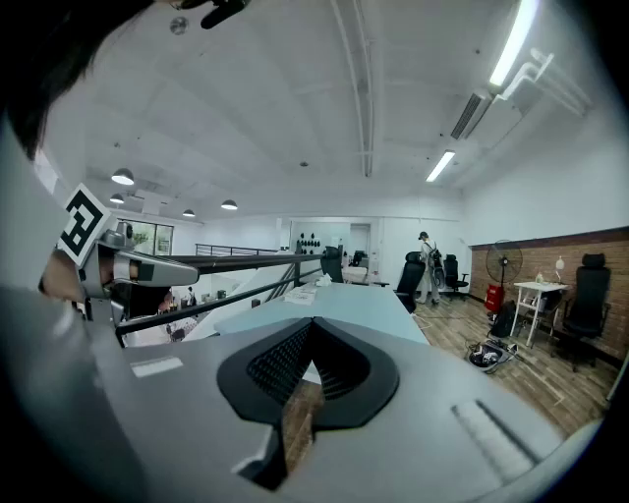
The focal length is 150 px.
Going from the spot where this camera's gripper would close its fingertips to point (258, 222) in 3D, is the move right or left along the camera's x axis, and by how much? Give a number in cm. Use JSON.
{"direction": "left", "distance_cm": 205.2}

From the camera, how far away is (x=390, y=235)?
3.95 m

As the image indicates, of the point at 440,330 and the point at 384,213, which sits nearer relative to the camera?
the point at 440,330

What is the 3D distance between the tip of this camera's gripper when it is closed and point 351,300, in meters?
0.95

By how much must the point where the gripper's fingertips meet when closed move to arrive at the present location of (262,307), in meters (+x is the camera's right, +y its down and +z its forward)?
(-0.268, 0.276, 0.623)

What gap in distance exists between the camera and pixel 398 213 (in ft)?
12.48

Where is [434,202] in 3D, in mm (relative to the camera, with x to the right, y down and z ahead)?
(3442, -1219, 3445)

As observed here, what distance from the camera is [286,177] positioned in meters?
4.93

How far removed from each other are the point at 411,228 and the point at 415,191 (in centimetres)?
111.0

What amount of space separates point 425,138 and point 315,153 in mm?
2612

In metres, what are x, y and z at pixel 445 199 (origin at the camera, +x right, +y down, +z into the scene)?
(3.782, -1.314, 3.324)

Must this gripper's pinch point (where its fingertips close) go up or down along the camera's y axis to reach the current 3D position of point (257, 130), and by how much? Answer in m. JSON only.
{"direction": "up", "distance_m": 2.621}

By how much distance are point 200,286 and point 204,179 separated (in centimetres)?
427.2

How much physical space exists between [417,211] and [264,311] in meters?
4.50

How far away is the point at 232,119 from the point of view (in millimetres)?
2247

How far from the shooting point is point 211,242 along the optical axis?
5944mm

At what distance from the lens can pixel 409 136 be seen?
7.521 feet

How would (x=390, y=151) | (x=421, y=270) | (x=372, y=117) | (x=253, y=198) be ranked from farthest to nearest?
(x=253, y=198), (x=390, y=151), (x=372, y=117), (x=421, y=270)

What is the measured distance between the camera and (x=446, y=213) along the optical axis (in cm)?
331.7

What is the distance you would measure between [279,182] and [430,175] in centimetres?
458.1

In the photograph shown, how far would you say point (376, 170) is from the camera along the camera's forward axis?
3846 mm

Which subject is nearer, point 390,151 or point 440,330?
point 440,330

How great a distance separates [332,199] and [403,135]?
2.60m

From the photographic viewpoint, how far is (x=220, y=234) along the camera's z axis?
18.968 feet

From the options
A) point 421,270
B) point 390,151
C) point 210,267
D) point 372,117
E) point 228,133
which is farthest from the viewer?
point 390,151

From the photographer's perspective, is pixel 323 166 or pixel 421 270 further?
pixel 323 166

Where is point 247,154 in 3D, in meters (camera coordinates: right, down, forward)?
(-1.850, -2.498, 3.479)
